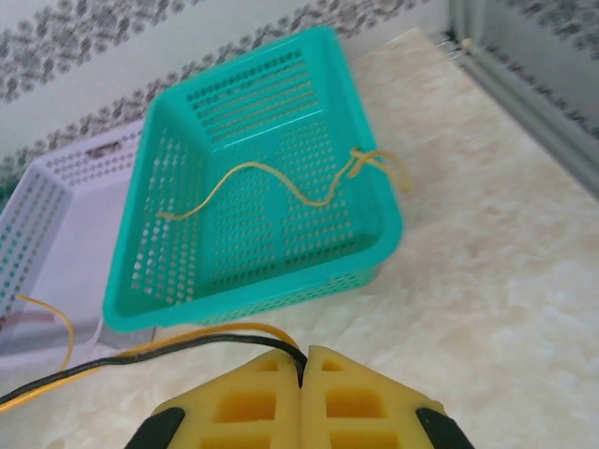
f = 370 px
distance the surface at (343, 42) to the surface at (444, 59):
15 cm
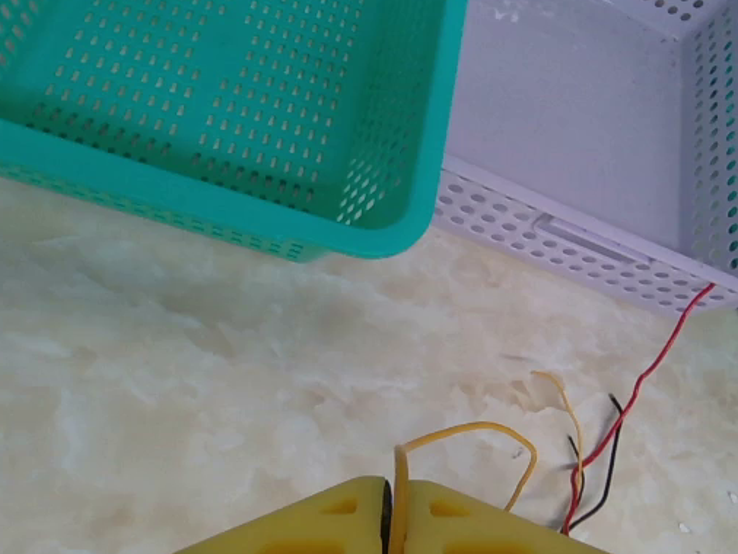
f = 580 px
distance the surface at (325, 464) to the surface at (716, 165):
37 cm
